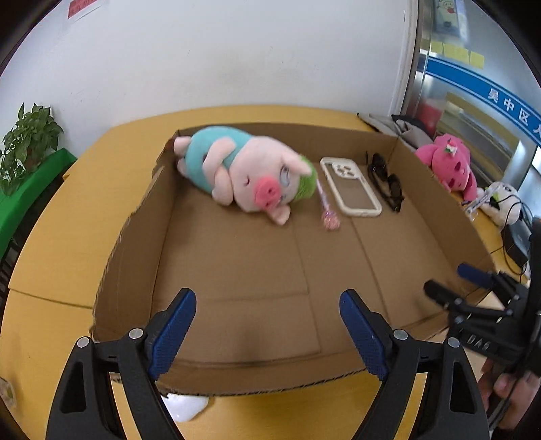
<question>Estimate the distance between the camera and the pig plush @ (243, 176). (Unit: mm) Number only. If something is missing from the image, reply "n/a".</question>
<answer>229</answer>
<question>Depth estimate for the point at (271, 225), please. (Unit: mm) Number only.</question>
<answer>270</answer>
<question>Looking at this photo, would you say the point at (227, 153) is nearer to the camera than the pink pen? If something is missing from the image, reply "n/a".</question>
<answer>yes</answer>
